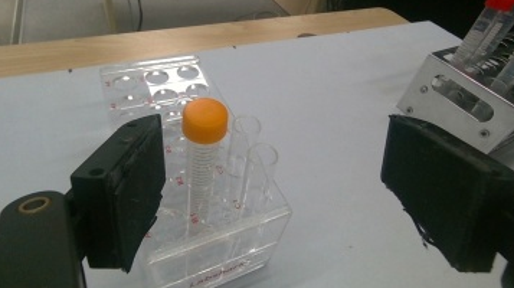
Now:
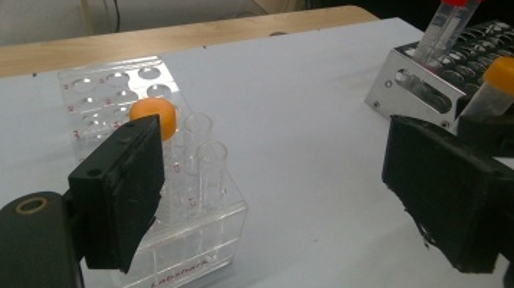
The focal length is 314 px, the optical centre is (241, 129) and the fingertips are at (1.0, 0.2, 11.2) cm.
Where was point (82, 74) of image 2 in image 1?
[124, 71]
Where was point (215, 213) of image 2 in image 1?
[258, 217]
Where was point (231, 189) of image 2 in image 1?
[274, 192]
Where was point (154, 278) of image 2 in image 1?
[194, 278]
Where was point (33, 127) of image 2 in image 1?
[70, 122]
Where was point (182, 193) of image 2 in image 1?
[225, 195]
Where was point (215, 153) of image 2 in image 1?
[262, 155]
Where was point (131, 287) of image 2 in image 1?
[172, 286]
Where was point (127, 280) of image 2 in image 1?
[167, 279]
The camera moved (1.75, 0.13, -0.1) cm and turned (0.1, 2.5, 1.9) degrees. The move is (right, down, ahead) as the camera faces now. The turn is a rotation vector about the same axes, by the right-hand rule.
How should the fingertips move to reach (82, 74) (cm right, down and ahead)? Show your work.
Match in image 1: (124, 71)
Lens distortion: small
Without the rotation = (124, 71) rotated by (-0.1, -2.5, -1.9) degrees = (106, 75)
Parallax in x = 106 − 82 = 24 px
Pixels from centre = 106 − 241 = -135 px
Depth = (focal length × move right − pixels from centre × move ahead) ÷ parallax = (314 × 1.75 − (-135) × (-0.1)) ÷ 24 = (549.5 − 13.5) ÷ 24 = 536 ÷ 24 = 22.3 cm
Right of the camera = (x − centre x) × depth ÷ focal length = (82 − 241) × 22.3 ÷ 314 = -11.3 cm
Down from the camera = (y − centre y) × depth ÷ focal length = (74 − 129) × 22.3 ÷ 314 = -3.9 cm
From the fingertips = (right, down, depth) − fingertips = (-11.3, -3.9, 22.3) − (1.0, 0.2, 11.2) = (-12.3, -4.1, 11.1) cm
Between the fingers? no
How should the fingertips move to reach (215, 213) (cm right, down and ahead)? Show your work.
Match in image 1: (258, 217)
Lens distortion: small
Without the rotation = (258, 217) rotated by (-0.1, -2.5, -1.9) degrees = (247, 217)
Parallax in x = 247 − 215 = 32 px
Pixels from centre = 247 − 241 = 6 px
Depth = (focal length × move right − pixels from centre × move ahead) ÷ parallax = (314 × 1.75 − 6 × (-0.1)) ÷ 32 = (549.5 − (-0.6)) ÷ 32 = 550.1 ÷ 32 = 17.2 cm
Right of the camera = (x − centre x) × depth ÷ focal length = (215 − 241) × 17.2 ÷ 314 = -1.4 cm
Down from the camera = (y − centre y) × depth ÷ focal length = (213 − 129) × 17.2 ÷ 314 = 4.6 cm
From the fingertips = (right, down, depth) − fingertips = (-1.4, 4.6, 17.2) − (1.0, 0.2, 11.2) = (-2.4, 4.4, 6.0) cm
Between the fingers? no
